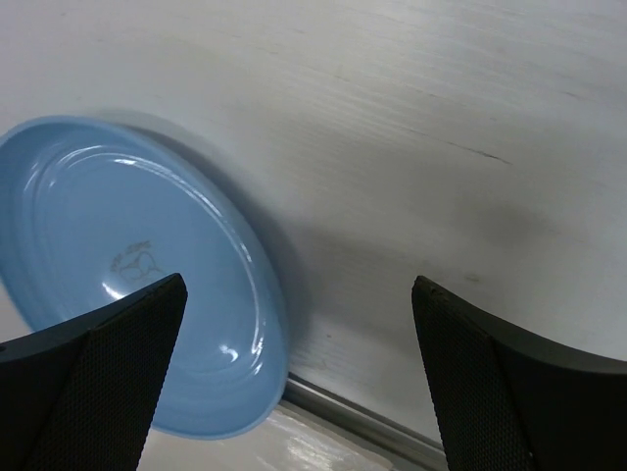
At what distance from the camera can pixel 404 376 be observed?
0.197 metres

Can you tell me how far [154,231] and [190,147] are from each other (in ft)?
0.178

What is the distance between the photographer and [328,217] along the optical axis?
0.169 meters

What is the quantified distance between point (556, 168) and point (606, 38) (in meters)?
0.039

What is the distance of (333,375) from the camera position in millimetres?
215

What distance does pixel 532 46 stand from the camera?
117mm

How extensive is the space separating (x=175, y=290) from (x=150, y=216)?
0.255ft

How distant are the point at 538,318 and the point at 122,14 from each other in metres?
0.213

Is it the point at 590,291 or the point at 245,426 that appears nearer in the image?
the point at 590,291

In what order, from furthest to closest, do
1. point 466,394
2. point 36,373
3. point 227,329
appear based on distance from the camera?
point 227,329 → point 466,394 → point 36,373

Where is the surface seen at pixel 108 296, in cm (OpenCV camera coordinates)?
(-13.2, 3.6, 24.6)

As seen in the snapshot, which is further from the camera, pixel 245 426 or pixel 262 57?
pixel 245 426

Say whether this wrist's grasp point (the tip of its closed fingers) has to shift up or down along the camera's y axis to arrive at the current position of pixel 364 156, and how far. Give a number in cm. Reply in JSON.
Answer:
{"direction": "up", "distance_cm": 5.0}

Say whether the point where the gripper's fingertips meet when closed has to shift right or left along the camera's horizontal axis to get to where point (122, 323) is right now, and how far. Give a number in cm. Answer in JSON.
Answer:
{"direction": "left", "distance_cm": 4.4}

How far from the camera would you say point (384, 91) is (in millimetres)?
138

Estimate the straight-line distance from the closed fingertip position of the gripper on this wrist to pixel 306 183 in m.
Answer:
0.044

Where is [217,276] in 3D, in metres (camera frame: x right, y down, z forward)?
(-0.050, 0.018, 0.201)

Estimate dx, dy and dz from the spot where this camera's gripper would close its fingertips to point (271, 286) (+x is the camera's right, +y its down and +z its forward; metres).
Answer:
(-0.014, 0.005, 0.033)

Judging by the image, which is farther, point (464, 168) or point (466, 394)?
point (464, 168)

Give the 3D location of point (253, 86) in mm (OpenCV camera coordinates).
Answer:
(-24, -62, 154)

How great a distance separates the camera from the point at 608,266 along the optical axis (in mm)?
137

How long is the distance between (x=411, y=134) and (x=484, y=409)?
0.095 meters

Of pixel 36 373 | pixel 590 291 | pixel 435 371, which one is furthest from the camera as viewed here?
pixel 590 291

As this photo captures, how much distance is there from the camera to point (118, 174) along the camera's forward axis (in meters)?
0.194

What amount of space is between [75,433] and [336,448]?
0.192 metres

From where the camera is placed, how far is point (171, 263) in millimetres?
212

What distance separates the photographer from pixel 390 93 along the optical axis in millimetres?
137
